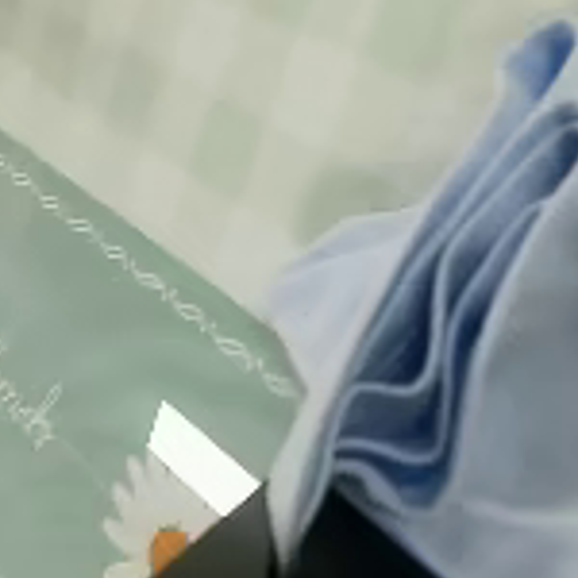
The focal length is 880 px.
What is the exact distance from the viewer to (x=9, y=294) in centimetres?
55.6

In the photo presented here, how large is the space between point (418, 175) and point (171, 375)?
17.5cm

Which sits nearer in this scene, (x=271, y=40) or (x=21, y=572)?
(x=271, y=40)

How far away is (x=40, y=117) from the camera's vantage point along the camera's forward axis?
532 millimetres

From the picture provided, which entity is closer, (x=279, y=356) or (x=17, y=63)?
(x=279, y=356)

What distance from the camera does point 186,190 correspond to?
0.437m

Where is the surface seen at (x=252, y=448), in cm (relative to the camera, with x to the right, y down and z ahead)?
(-1.7, 7.4, 40.2)

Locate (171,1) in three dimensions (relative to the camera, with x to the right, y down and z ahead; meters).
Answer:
(-0.058, -0.142, 0.446)

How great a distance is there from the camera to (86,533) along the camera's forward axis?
1.639 ft

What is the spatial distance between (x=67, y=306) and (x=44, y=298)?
2.5cm

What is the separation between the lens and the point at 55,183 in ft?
1.707

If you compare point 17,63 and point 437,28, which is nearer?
point 437,28

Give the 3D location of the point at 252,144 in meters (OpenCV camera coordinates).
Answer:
(-0.017, -0.066, 0.406)

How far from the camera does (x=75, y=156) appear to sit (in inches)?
19.92

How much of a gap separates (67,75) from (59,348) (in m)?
0.158

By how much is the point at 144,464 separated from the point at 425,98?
0.792 feet

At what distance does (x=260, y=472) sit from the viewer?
0.396m

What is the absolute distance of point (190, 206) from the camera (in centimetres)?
43.5

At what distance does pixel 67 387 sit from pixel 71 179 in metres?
0.120

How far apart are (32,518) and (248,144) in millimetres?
284

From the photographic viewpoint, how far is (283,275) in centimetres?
38.8
